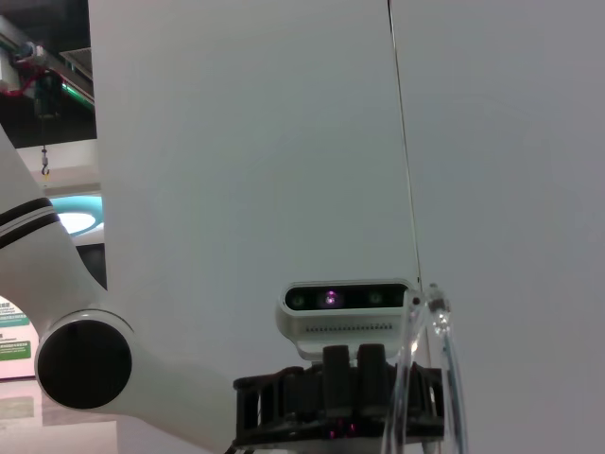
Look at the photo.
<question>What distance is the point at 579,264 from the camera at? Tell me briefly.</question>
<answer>Approximately 67.4cm.</answer>
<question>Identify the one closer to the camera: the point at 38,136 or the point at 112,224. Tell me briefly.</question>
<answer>The point at 112,224 is closer.</answer>
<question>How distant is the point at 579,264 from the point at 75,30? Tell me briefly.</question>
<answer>Around 293.4cm.</answer>
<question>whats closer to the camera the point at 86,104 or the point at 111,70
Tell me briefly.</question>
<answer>The point at 111,70 is nearer the lens.</answer>
